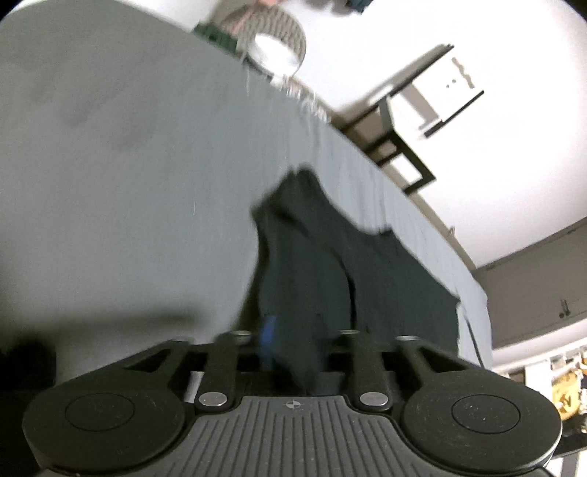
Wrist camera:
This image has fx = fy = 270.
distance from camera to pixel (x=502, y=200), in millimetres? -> 1674 millimetres
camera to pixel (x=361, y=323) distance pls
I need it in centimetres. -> 27.4 centimetres
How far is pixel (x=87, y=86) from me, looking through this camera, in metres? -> 0.156 metres
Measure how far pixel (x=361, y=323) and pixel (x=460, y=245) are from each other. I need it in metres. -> 2.413 metres
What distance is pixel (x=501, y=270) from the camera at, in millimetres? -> 2139 millimetres
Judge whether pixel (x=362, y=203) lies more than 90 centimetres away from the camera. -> No
